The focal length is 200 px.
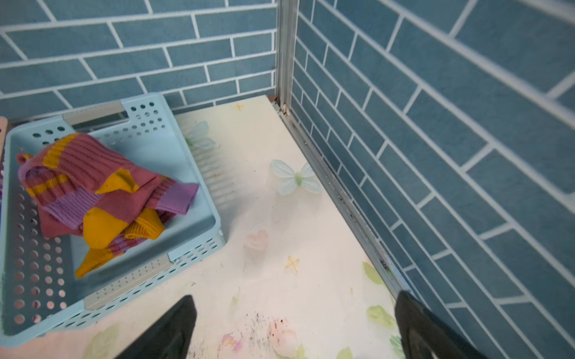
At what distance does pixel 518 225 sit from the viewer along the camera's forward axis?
19.6 cm

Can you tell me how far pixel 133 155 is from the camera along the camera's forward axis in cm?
40.2

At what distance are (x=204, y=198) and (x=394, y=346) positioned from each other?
0.37 m

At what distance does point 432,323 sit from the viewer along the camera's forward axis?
72mm

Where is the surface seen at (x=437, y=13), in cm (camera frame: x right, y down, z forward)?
(15.1, -16.5, 20.6)

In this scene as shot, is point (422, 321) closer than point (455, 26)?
Yes

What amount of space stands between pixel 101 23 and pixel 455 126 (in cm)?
52.7

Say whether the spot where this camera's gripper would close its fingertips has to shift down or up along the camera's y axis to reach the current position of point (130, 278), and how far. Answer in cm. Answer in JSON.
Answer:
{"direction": "down", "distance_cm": 4.3}

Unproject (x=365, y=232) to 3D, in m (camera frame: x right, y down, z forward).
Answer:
(0.140, 0.081, 0.373)

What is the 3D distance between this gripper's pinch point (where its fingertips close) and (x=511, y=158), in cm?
23.5

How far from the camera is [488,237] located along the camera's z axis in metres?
0.22

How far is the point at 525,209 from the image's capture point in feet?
0.61

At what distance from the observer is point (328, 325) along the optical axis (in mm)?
288

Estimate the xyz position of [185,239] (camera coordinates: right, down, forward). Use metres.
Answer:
(-0.169, 0.082, 0.330)

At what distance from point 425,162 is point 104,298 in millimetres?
402

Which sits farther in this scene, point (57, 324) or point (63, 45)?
point (63, 45)

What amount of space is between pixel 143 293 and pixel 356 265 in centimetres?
32.2

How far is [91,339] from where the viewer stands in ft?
0.83

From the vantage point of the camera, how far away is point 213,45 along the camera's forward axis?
1.328ft

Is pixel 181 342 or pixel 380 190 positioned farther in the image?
pixel 380 190

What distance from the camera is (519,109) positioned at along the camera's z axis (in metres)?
0.17

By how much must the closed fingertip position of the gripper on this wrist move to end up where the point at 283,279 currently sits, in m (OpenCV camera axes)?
(-0.009, 0.086, 0.219)

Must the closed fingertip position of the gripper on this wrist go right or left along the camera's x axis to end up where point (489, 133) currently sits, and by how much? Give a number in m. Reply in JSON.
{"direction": "right", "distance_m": 0.195}

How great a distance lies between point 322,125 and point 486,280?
37.0 centimetres

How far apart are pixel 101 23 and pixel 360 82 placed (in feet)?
1.40

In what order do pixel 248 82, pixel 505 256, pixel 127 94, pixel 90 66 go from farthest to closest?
pixel 248 82, pixel 127 94, pixel 90 66, pixel 505 256

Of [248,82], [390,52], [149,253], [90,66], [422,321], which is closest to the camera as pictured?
[422,321]
